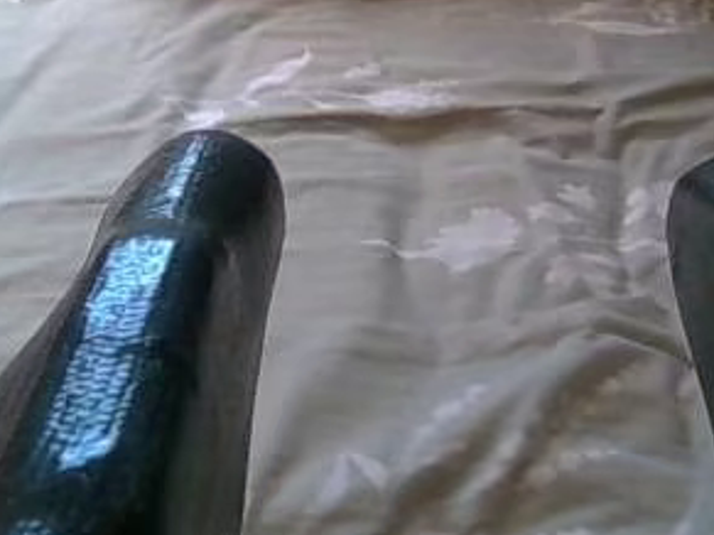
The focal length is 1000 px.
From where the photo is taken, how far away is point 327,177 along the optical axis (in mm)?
678

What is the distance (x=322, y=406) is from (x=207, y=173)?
0.454m

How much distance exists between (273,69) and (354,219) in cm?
18.9

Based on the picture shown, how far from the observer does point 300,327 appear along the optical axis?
57.8 centimetres

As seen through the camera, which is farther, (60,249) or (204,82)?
(204,82)

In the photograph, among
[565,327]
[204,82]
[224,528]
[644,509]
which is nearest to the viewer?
[224,528]

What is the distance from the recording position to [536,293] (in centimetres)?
59.3

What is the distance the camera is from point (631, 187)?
0.667m

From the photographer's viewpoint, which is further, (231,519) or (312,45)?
(312,45)

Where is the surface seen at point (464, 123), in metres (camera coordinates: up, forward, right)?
(0.106, 0.718, 0.080)

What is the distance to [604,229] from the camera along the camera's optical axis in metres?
0.638

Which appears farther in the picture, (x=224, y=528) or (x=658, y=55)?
(x=658, y=55)

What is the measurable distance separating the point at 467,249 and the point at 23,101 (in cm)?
36.5

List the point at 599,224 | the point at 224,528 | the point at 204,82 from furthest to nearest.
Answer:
the point at 204,82
the point at 599,224
the point at 224,528

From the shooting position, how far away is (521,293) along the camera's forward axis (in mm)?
594

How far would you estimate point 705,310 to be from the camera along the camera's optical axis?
3.91 inches

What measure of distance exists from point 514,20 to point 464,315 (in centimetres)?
33.3

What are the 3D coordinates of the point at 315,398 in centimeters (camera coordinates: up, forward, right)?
(-6.9, 53.7, -2.1)

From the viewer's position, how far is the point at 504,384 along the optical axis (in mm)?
537

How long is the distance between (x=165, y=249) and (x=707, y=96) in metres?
0.717

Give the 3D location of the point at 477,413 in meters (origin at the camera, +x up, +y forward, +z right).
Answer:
(-0.075, 0.523, 0.063)

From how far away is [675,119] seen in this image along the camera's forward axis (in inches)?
27.86

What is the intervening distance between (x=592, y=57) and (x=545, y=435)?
1.211 ft
